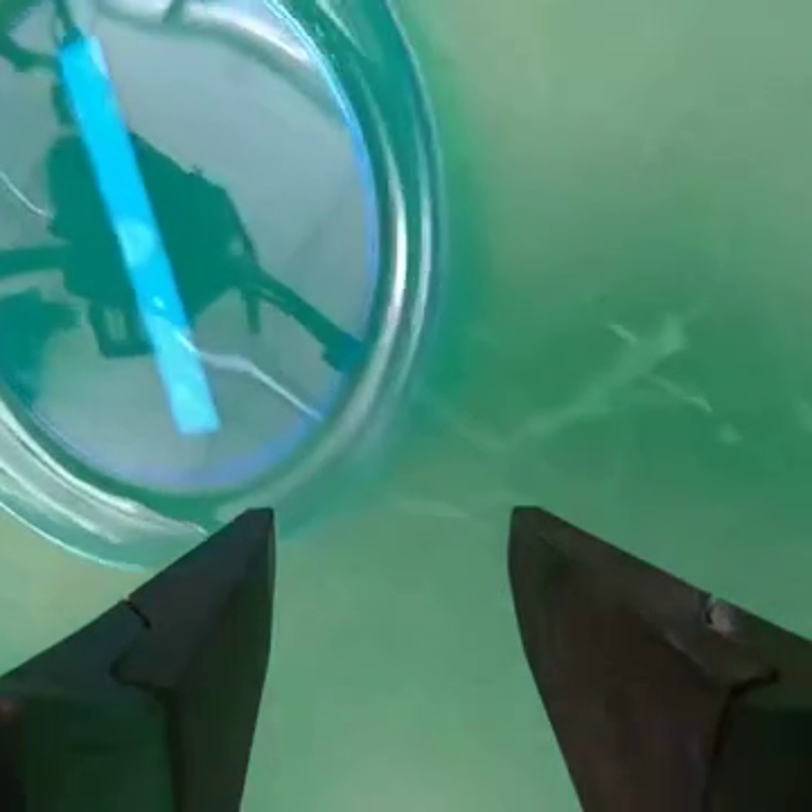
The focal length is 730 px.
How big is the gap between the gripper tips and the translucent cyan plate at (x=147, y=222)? About 10.3 centimetres straight-line.
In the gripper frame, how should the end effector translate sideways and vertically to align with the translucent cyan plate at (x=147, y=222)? The gripper should go 5.1 centimetres to the left and 3.7 centimetres up.
